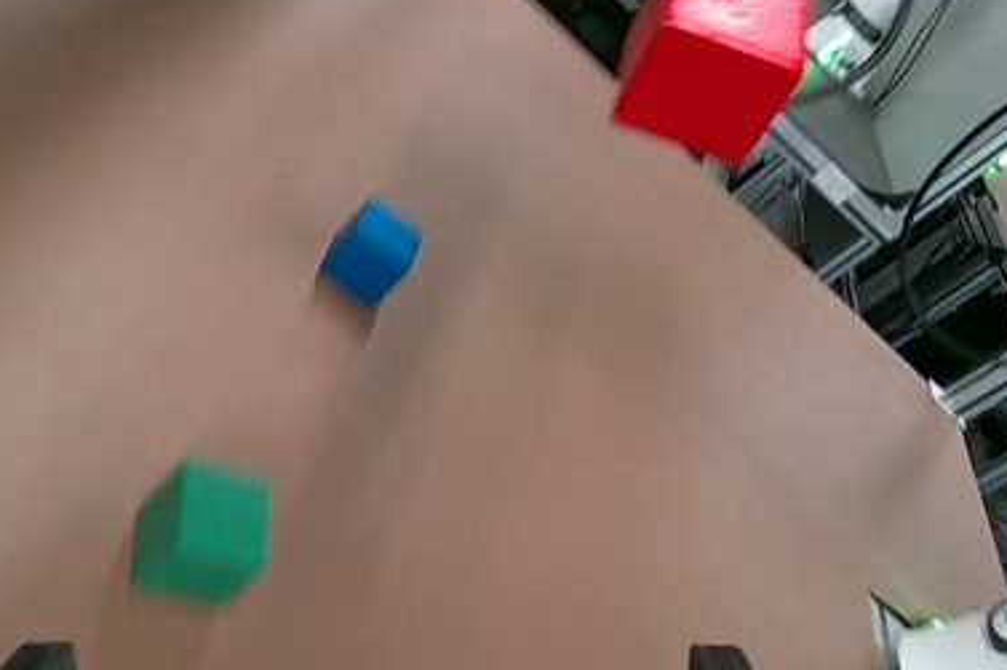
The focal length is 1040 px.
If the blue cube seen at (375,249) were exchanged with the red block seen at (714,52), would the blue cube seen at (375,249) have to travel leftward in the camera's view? no
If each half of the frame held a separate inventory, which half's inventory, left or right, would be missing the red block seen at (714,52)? left
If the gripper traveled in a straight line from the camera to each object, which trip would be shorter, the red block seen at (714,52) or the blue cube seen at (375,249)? the red block
